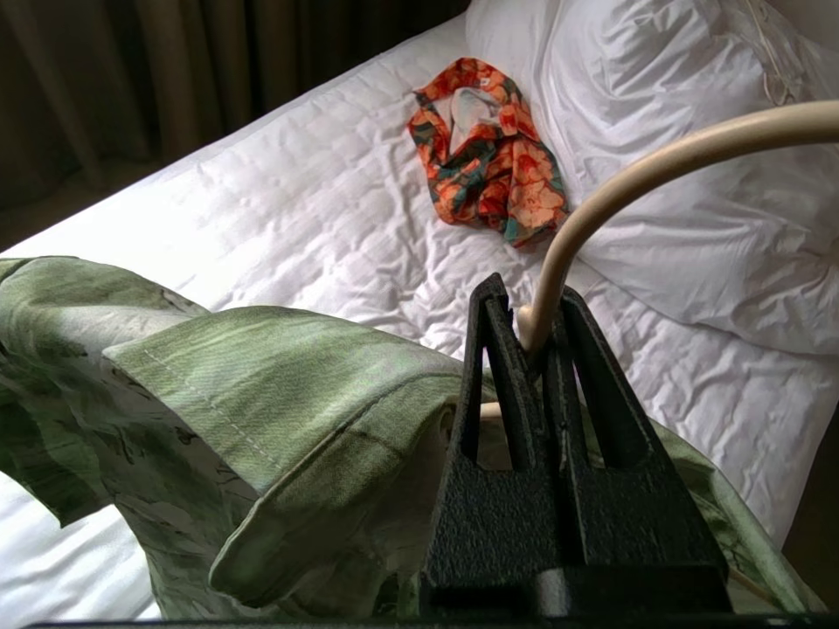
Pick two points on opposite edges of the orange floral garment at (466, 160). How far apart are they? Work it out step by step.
Actual size: about 22.2 cm
Opposite edges: (427, 174), (537, 136)
Apparent size = sqrt((537 - 427)^2 + (174 - 136)^2) = 116 px
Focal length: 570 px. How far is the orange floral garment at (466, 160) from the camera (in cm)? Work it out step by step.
Distance from the camera = focal length * actual size / apparent size = 570 * 22.2 / 116 = 109.1 cm
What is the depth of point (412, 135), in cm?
112.5
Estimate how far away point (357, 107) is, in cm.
114.4
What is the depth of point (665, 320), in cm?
105.0
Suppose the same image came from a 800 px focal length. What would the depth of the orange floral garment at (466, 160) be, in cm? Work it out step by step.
Distance from the camera = focal length * actual size / apparent size = 800 * 22.2 / 116 = 153.1 cm
